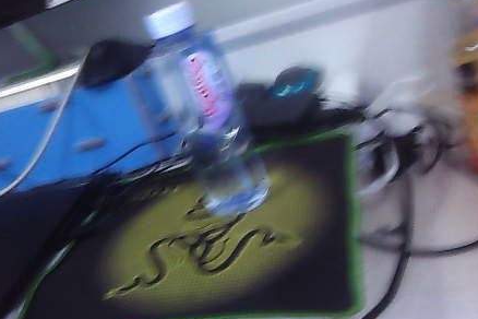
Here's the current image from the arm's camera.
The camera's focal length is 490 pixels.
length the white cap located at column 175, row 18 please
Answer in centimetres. Approx. 3.8 cm.
